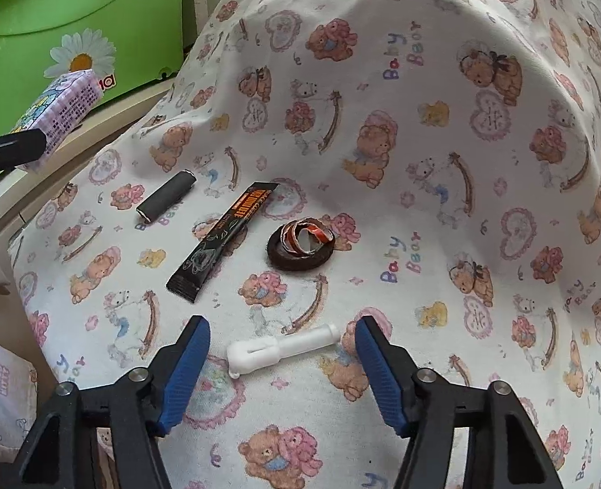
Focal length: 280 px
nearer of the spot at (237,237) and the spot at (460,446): the spot at (460,446)
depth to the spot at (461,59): 10.5 centimetres
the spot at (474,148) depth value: 13.0 centimetres
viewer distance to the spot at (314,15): 13.7 centimetres
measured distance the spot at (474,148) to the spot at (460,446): 15.7 centimetres
